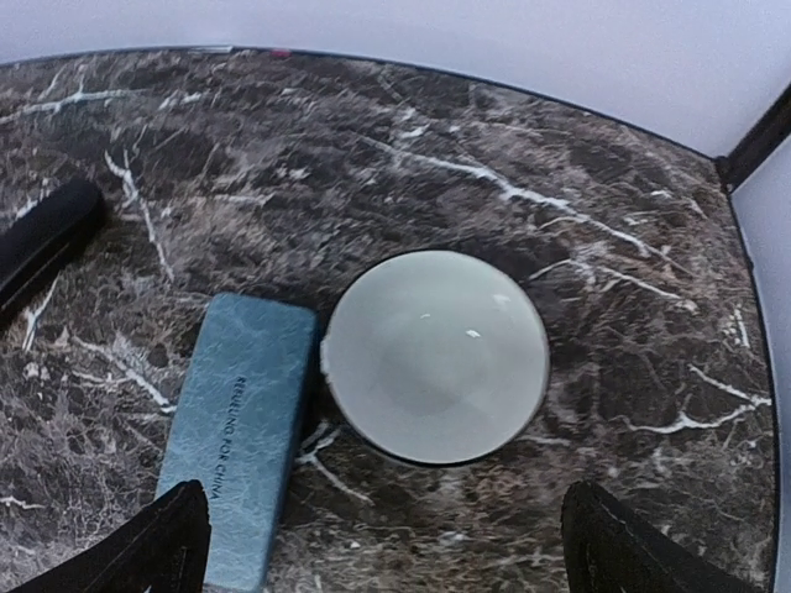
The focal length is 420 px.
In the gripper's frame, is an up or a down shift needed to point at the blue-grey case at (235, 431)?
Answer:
down
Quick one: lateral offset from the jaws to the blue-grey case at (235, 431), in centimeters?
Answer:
left: 7.7 cm
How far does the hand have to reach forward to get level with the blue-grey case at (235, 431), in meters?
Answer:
approximately 0.090 m
